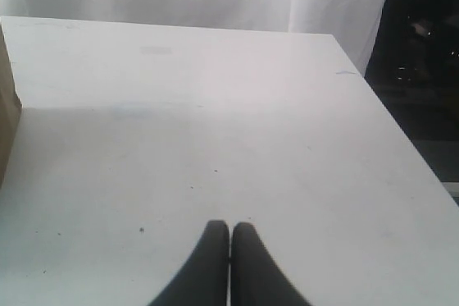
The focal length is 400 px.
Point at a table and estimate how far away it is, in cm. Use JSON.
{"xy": [215, 112], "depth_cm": 50.1}
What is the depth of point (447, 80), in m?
2.409
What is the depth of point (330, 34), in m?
0.771
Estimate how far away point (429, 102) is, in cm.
231.1
